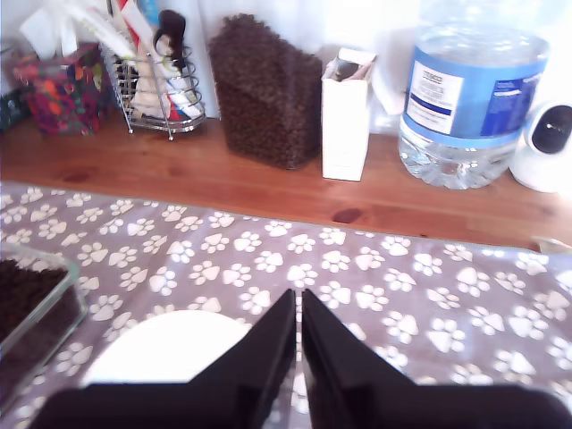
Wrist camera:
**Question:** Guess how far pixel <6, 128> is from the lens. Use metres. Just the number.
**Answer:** 0.727

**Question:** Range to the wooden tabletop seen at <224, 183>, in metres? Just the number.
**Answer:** 0.586

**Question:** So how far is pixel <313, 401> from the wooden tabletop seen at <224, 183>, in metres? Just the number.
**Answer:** 0.502

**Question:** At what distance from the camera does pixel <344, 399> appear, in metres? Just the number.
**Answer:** 0.071

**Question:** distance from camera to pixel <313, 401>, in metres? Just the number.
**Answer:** 0.104

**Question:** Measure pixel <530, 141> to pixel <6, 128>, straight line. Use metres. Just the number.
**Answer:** 0.846

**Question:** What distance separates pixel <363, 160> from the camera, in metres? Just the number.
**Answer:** 0.568

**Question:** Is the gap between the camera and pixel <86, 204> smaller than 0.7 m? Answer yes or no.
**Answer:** Yes.

